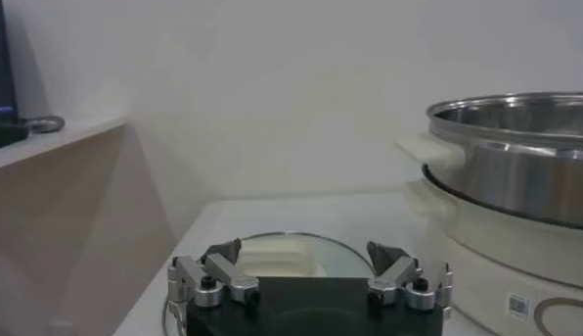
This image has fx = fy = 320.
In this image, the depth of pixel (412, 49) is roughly 0.624 m.
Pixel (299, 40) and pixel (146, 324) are 0.540 m apart.
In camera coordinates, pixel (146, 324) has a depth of 0.393 m.
